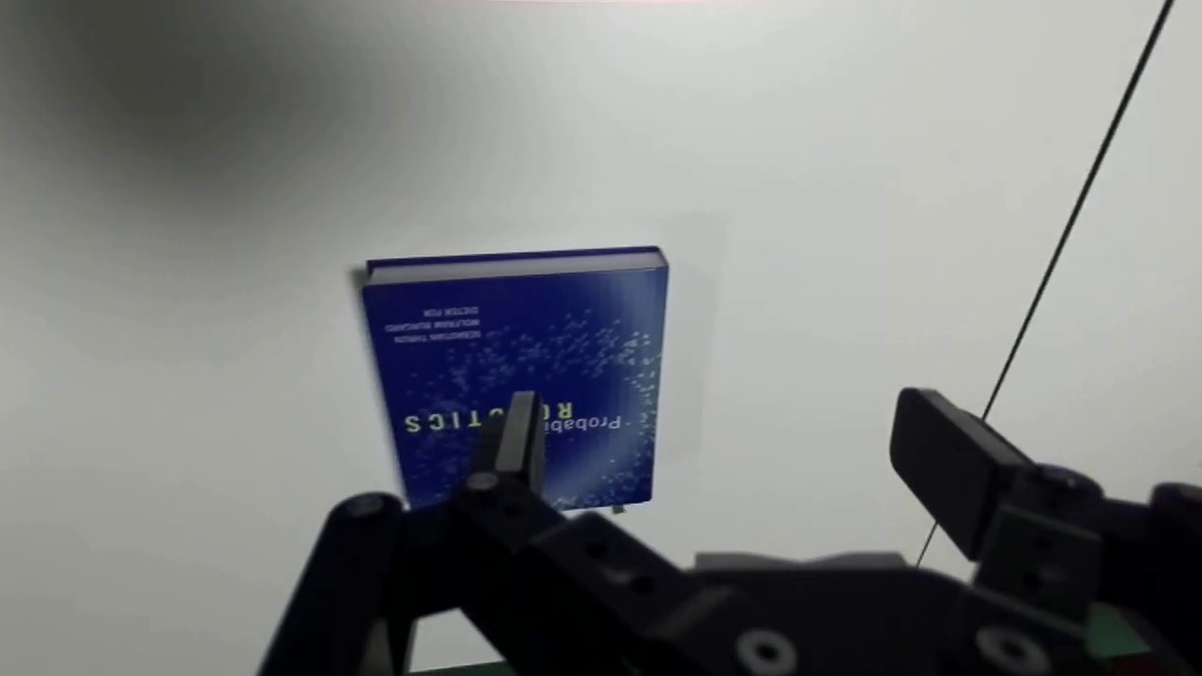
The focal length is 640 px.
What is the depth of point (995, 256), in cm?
52.4
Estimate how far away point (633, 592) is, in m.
0.081
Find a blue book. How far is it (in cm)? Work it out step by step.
Location: (494, 325)
Edge pixels: (382, 388), (658, 375)
Size in pixels = √((658 − 382)² + (388 − 375)²) = 276 px
Physical size ≈ 20.4 cm
Depth = focal length × physical size / size in pixels = 640 × 20.4 / 276 = 47.3 cm
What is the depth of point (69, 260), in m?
0.417
